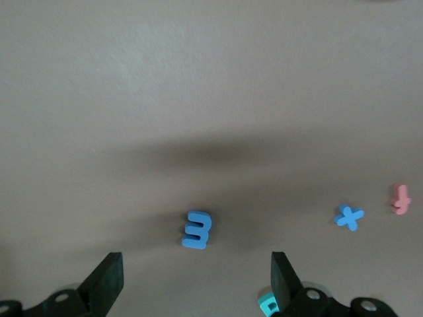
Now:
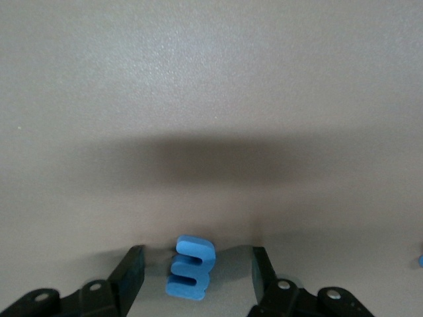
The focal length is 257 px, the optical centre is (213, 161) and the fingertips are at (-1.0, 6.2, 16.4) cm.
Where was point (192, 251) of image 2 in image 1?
[197, 219]
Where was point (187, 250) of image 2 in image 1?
[194, 218]
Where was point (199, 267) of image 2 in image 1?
[202, 228]
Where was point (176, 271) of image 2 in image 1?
[188, 230]
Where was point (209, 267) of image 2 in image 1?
[208, 228]
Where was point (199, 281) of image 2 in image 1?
[202, 237]
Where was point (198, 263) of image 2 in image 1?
[201, 226]
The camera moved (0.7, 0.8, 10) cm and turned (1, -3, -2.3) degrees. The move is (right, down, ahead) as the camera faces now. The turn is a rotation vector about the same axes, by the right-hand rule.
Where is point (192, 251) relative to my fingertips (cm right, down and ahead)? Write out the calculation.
Same point in image 1: (197, 219)
Lens distortion: small
Corrected for the turn = (197, 219) rotated by (-1, 3, 2.3) degrees = (208, 223)
Parallax in y = 223 - 251 = -28 px
Pixels from centre = 223 - 161 = 62 px
Depth = (focal length · move down - pixels from centre · move ahead) / parallax = (257 · 0.8 - 62 · 10) / (-28) = (205.6 - 620) / (-28) = -414.4 / (-28) = 14.8 cm
Right of the camera = (x - centre x) · depth / focal length = (192 - 213) · 14.8 / 257 = -1.2 cm
Down from the camera = (y - centre y) · depth / focal length = (251 - 161) · 14.8 / 257 = 5.2 cm
Offset = (right, down, depth) - fingertips = (-1.2, 5.2, 14.8) - (-1.0, 6.2, 16.4) = (-0.2, -1.0, -1.6) cm
Would the fingertips close on that exact spot? maybe
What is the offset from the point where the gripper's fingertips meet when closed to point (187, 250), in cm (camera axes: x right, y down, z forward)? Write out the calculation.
Same point in image 1: (194, 218)
Lens distortion: small
Corrected for the turn = (194, 218) rotated by (-1, 3, 2.3) degrees = (205, 222)
Parallax in y = 222 - 250 = -28 px
Pixels from centre = 222 - 161 = 61 px
Depth = (focal length · move down - pixels from centre · move ahead) / parallax = (257 · 0.8 - 61 · 10) / (-28) = (205.6 - 610) / (-28) = -404.4 / (-28) = 14.4 cm
Right of the camera = (x - centre x) · depth / focal length = (187 - 213) · 14.4 / 257 = -1.5 cm
Down from the camera = (y - centre y) · depth / focal length = (250 - 161) · 14.4 / 257 = 5.0 cm
Offset = (right, down, depth) - fingertips = (-1.5, 5.0, 14.4) - (-1.0, 6.2, 16.4) = (-0.5, -1.2, -2.0) cm
Would the fingertips close on that exact spot? maybe
